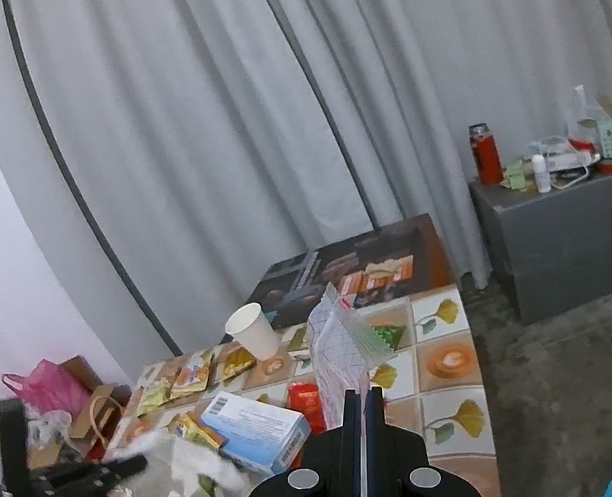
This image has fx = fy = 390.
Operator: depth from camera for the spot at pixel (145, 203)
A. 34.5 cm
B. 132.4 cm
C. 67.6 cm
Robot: B
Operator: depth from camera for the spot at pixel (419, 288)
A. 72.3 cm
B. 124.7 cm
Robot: A
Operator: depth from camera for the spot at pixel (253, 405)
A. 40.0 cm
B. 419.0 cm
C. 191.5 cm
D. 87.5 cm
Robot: A
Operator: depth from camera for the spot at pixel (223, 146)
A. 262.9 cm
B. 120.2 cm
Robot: B
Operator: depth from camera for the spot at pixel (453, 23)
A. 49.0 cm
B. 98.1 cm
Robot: B
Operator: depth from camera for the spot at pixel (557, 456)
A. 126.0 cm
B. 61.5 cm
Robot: B
